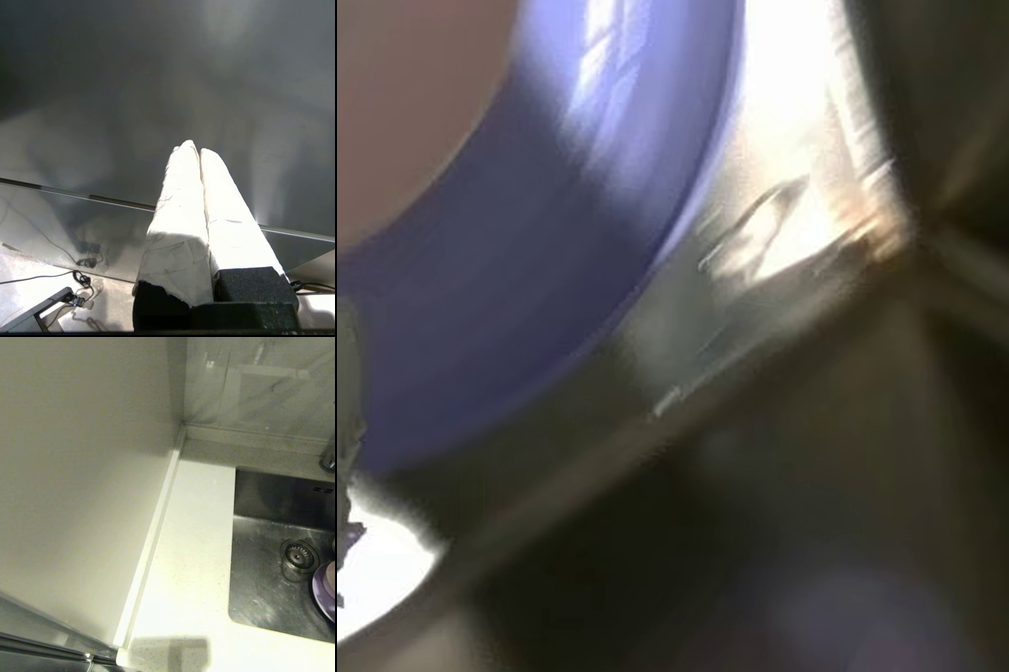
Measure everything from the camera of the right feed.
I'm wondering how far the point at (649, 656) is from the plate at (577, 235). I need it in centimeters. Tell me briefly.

Best guess: 11.5 cm.

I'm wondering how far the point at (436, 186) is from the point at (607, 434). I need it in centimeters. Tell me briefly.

Best guess: 9.6 cm.

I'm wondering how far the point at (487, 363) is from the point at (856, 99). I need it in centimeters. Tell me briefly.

Best guess: 13.0 cm.

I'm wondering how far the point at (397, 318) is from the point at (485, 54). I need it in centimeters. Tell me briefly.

Best guess: 6.6 cm.

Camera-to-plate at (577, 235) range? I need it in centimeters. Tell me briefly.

Approximately 27.7 cm.

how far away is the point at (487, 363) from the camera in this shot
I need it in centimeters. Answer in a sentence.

The point at (487, 363) sits about 27.5 cm away.

